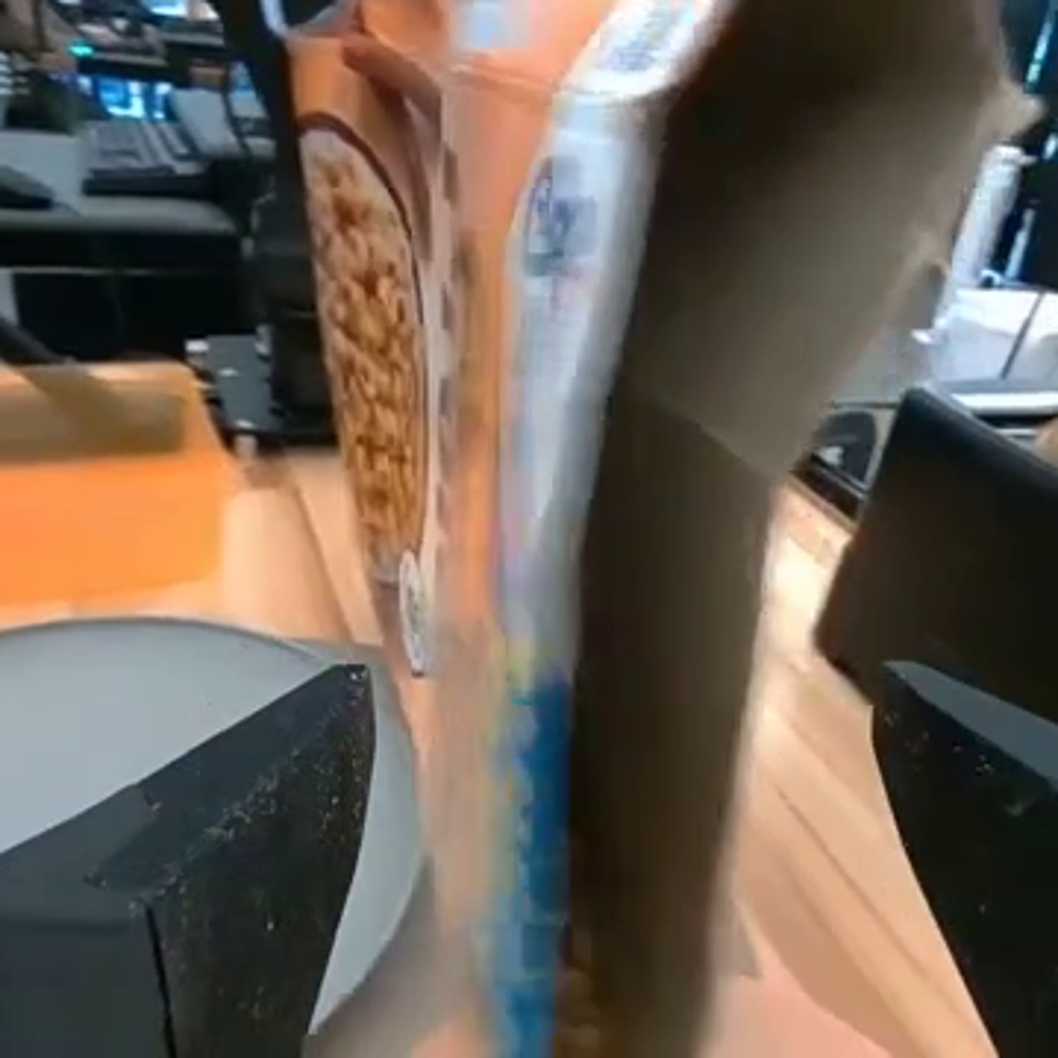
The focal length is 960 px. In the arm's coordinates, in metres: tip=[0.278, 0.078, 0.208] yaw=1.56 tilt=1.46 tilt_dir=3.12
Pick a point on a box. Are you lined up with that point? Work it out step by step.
Box: at (633, 186)
Going straight down, the gripper lands at: (583, 1020)
Gap right in the image: about -0.007 m (as if seen from straight overhead; perspective puts the point's pixel right of the landing spot)
Gap up in the image: about 0.005 m
Image right, in the arm's axes = (cos(yaw), sin(yaw)) = (cos(1.56), sin(1.56)) = (0.011, 1.000)
Image up, in the arm's axes = (-sin(yaw), cos(yaw)) = (-1.000, 0.011)
Move = gap right * image right + gap up * image up = -0.007 * (0.011, 1.000) + 0.005 * (-1.000, 0.011) = (-0.005, -0.007) m
Goal = tip + move = (0.278, 0.078) + (-0.005, -0.007) = (0.273, 0.071) m
Length of the move = sqrt((-0.005)^2 + (-0.007)^2) = 0.009 m
Lined up (within 0.02 m)? 0.009 < 0.02, so yes
